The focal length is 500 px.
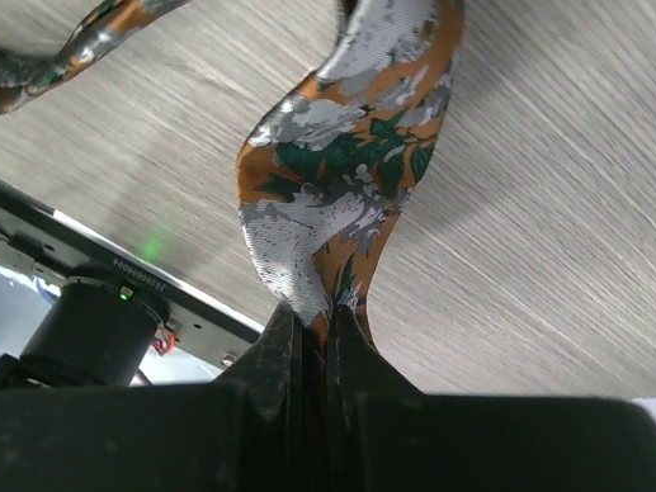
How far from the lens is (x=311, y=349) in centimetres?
10.7

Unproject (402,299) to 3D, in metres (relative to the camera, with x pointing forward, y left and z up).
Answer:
(0.256, -0.039, -0.028)

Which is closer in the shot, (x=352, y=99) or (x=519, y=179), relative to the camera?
(x=352, y=99)

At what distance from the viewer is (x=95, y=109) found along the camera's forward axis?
0.200m

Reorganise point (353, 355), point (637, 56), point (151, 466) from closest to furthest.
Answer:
point (151, 466) < point (353, 355) < point (637, 56)

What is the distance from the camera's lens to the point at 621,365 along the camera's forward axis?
0.834 feet

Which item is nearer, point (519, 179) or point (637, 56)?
point (637, 56)

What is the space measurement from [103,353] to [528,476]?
288 mm

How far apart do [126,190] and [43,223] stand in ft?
0.259

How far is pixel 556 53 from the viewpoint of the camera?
5.31 inches

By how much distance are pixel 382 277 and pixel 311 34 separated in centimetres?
12.7

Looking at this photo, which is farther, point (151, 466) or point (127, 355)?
point (127, 355)

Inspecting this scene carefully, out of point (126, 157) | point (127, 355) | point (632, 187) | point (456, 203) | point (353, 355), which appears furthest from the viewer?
point (127, 355)

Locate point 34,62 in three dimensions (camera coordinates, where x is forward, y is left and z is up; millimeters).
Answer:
(186, 110, 69)

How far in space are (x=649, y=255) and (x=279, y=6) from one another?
159mm

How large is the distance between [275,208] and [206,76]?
0.090 metres

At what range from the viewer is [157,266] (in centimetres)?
29.7

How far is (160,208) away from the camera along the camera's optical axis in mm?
246

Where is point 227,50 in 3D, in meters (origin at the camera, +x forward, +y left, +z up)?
(0.162, 0.033, 0.064)

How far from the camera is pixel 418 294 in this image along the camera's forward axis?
0.816 ft

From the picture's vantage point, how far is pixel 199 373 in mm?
416

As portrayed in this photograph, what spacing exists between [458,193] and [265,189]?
10.3 centimetres

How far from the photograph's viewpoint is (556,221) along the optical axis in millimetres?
184
